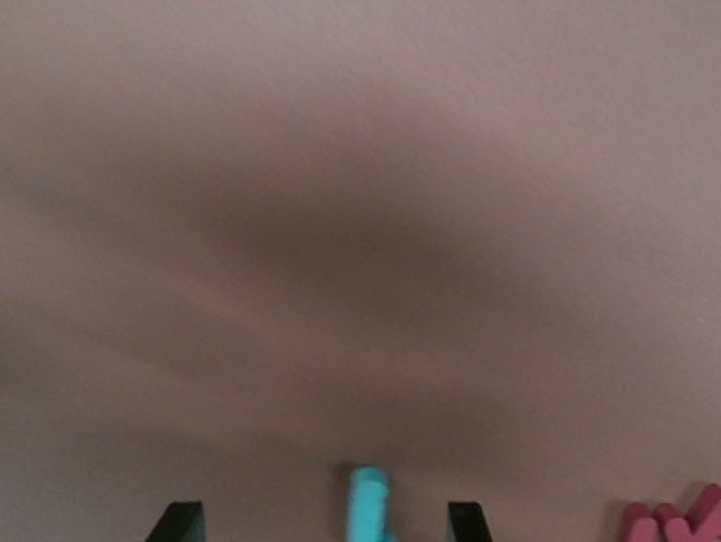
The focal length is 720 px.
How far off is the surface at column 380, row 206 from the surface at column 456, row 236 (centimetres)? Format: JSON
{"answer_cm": 2}
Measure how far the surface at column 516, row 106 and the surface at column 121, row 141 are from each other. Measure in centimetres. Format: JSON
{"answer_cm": 10}
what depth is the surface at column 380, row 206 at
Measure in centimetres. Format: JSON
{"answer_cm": 20}
